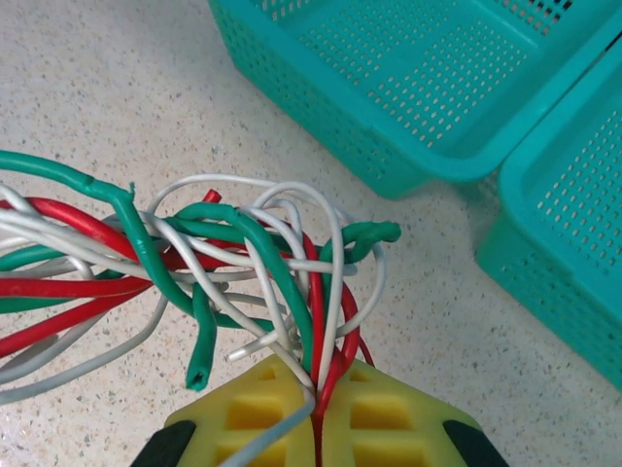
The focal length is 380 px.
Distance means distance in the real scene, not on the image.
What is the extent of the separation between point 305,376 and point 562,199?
34.6cm

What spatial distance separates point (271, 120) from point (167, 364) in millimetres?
208

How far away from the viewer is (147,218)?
68 millimetres

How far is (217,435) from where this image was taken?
0.060 m

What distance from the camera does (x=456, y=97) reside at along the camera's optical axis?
36.4 cm

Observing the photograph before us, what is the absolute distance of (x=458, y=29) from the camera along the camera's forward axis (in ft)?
1.339

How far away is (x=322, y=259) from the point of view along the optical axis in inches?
2.78

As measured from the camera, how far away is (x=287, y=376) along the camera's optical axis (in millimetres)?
81

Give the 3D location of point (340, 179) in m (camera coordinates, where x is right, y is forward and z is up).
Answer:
(0.023, 0.312, 0.047)

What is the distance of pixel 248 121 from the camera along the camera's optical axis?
0.322 m

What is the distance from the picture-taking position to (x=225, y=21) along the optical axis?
273mm

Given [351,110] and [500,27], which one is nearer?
[351,110]

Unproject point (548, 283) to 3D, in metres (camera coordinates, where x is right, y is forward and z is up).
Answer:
(0.146, 0.233, -0.028)

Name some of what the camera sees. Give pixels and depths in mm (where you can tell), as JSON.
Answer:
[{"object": "speckled table", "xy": [118, 88], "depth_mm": 315}, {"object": "cables", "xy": [277, 273]}]

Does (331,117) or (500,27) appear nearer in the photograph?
(331,117)

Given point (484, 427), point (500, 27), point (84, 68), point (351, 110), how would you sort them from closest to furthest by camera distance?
point (351, 110) < point (484, 427) < point (84, 68) < point (500, 27)

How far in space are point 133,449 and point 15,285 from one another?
0.203 meters

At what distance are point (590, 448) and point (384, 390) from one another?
27.9 cm
